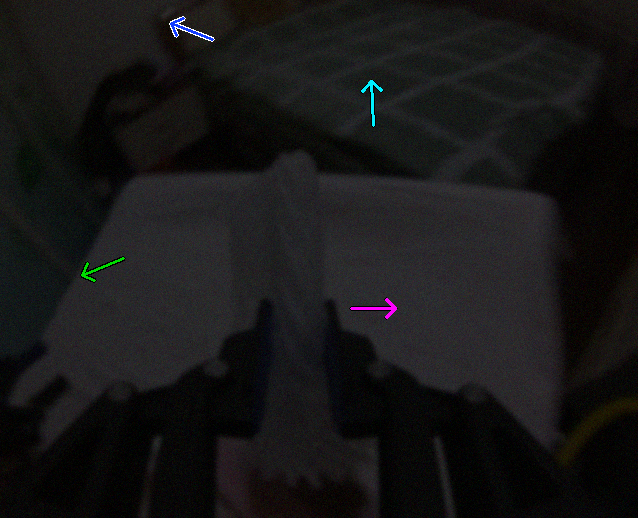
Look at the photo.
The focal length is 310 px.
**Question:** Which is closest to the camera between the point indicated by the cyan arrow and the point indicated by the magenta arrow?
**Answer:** Of the point indicated by the cyan arrow and the point indicated by the magenta arrow, the camera is closer to the point indicated by the magenta arrow.

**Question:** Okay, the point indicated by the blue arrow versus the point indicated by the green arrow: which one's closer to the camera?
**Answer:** Comparing the point indicated by the blue arrow and the point indicated by the green arrow, the smaller distance from the camera belongs to the point indicated by the green arrow.

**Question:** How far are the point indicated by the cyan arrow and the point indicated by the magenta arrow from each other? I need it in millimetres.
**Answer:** Measured in 3D, the distance from the point indicated by the cyan arrow to the point indicated by the magenta arrow is 964 mm.

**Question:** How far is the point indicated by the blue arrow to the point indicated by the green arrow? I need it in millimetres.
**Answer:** Going straight from the point indicated by the blue arrow to the point indicated by the green arrow covers 2054 mm.

